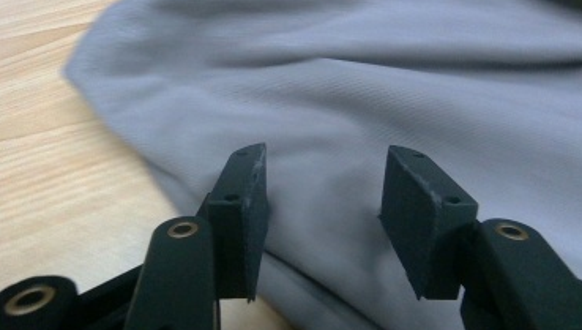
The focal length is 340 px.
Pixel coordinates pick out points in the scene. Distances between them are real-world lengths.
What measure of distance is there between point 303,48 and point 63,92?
107 millimetres

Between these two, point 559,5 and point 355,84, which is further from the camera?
point 559,5

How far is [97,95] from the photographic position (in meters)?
0.12

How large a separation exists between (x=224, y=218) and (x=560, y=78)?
0.492 ft

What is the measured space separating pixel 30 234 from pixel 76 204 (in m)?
0.02

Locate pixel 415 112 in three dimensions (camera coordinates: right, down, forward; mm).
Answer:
(43, -18, 116)

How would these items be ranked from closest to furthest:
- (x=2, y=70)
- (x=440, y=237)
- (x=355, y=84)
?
(x=440, y=237), (x=355, y=84), (x=2, y=70)

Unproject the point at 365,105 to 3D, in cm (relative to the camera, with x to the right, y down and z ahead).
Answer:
(2.6, -2.1, 12.0)

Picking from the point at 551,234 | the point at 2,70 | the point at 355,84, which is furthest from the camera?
the point at 2,70

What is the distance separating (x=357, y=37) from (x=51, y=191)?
133 millimetres

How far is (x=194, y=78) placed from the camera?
132 millimetres

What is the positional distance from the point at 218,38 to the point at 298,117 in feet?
0.17

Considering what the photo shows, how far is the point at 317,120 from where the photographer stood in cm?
12.2

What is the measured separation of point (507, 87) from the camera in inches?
5.29

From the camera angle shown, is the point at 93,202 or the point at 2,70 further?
the point at 2,70

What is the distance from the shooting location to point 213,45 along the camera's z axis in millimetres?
138

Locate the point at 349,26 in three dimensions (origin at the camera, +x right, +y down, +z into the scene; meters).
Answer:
(0.026, -0.061, 0.149)

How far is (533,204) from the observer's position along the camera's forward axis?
102 mm

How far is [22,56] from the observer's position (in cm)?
16.2

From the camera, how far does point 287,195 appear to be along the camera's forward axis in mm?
105

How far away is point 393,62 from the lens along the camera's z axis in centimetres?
14.3

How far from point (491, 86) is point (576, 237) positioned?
6.4 cm

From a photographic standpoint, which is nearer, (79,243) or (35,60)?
(79,243)
